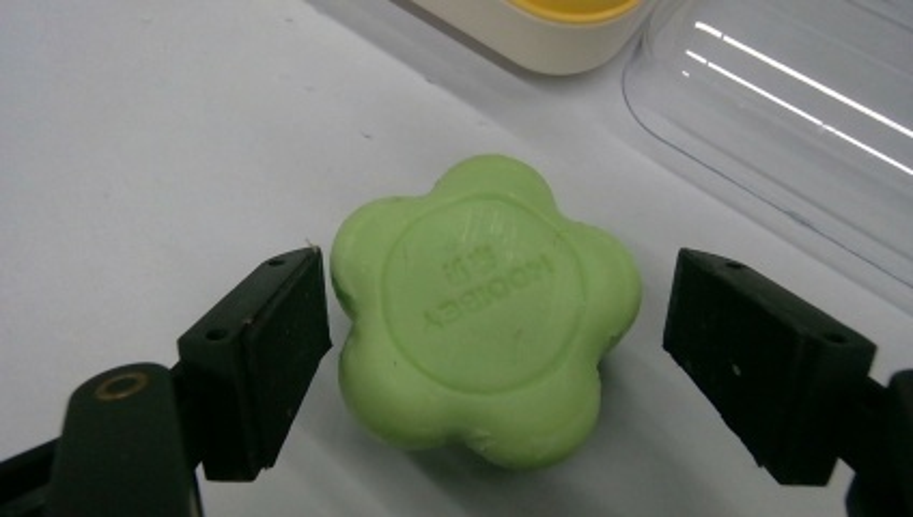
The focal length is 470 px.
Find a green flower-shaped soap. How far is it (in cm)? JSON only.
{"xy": [485, 313], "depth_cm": 8.6}
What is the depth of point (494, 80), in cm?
14.6
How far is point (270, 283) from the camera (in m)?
0.078
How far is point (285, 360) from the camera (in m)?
0.075
